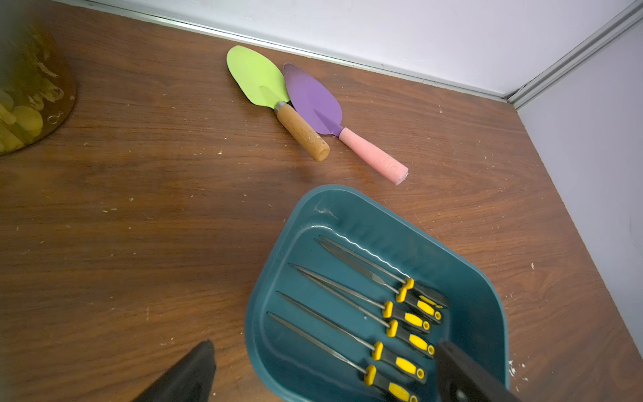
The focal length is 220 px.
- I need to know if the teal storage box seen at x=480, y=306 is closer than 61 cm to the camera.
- Yes.
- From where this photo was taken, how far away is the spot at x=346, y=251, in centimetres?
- 26.0 cm.
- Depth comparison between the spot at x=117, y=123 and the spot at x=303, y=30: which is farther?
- The spot at x=303, y=30.
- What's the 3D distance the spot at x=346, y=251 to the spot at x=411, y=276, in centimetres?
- 9.0 cm.
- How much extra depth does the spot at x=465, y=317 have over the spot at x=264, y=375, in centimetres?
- 12.2 cm.
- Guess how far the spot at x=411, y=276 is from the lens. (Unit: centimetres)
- 27.8 cm.
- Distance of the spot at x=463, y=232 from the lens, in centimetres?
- 35.9 cm.
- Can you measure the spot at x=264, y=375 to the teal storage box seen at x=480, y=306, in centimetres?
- 23.9 cm.
